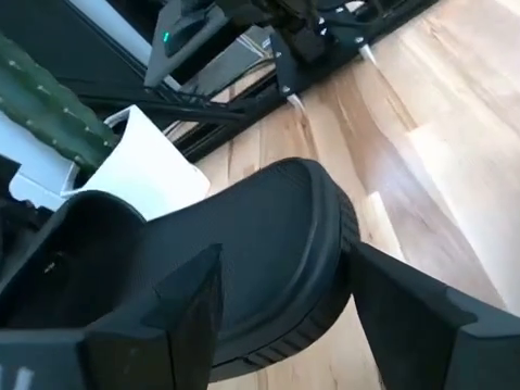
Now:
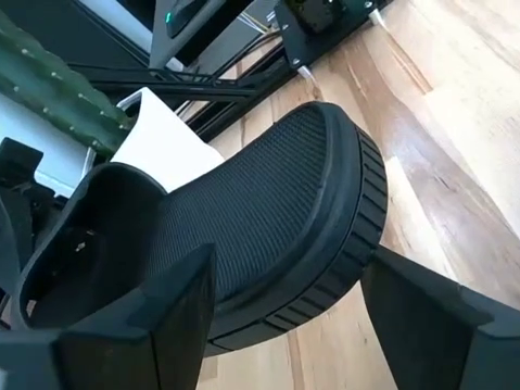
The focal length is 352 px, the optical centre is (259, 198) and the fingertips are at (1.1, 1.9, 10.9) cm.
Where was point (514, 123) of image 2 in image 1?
[493, 166]
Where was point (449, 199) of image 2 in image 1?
[428, 240]
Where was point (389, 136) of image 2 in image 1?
[372, 170]
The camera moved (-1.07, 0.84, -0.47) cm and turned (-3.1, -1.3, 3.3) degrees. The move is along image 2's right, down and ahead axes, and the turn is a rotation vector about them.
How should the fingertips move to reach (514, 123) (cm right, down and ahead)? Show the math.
Match in image 1: (493, 166)
Lens distortion: small
Without the rotation = (493, 166) rotated by (3.1, 1.3, -3.3) degrees = (504, 132)
Disparity in x = 504 − 514 = -10 px
Pixels from centre = 504 − 259 = 245 px
Depth = (focal length × move right − pixels from centre × move ahead) / disparity = (352 × (-1.07) − 245 × (-0.47)) / (-10) = (-376.64 − (-115.15)) / (-10) = -261.49 / (-10) = 26.1 cm
Right of the camera ≈ 19.1 cm
Down from the camera ≈ -5.6 cm
Offset = (right, down, depth) − fingertips = (19.1, -5.6, 26.1) − (1.1, 1.9, 10.9) = (18.0, -7.5, 15.2) cm
Between the fingers? no
